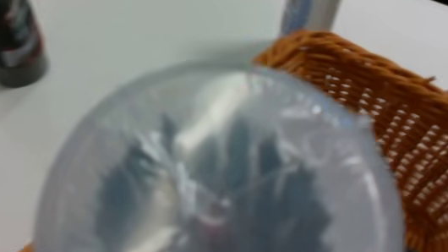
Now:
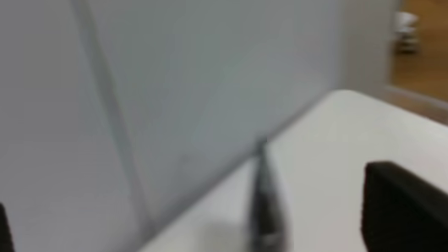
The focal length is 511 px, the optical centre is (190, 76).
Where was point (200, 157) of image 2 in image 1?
out of view
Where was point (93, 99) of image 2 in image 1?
out of view
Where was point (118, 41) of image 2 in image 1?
out of view
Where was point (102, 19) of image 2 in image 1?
out of view
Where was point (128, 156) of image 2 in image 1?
out of view
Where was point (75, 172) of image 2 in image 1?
out of view
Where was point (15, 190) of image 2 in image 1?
out of view
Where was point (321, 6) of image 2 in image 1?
out of view
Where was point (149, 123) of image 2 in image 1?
out of view
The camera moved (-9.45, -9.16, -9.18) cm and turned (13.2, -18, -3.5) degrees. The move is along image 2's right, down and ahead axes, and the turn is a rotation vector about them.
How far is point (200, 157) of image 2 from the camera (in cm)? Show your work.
In image 1: out of view, so can't triangulate
Depth by eye ≈ 67.0 cm
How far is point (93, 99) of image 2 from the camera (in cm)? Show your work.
In image 1: out of view, so can't triangulate
Depth by eye ≈ 50.5 cm
